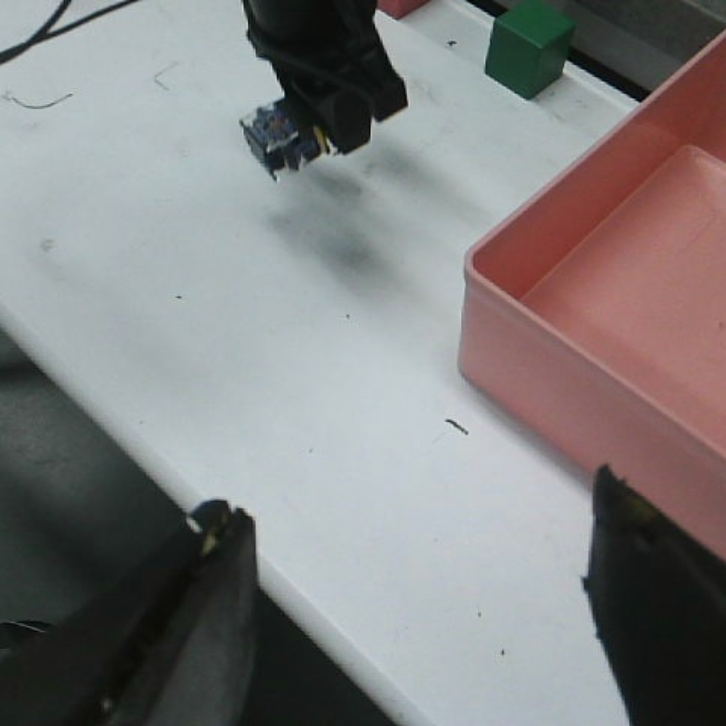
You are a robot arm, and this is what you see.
- the pink bin at x=678, y=310 left/right of gripper: Right
- fingertip approach distance the pink bin at x=678, y=310: 379 mm
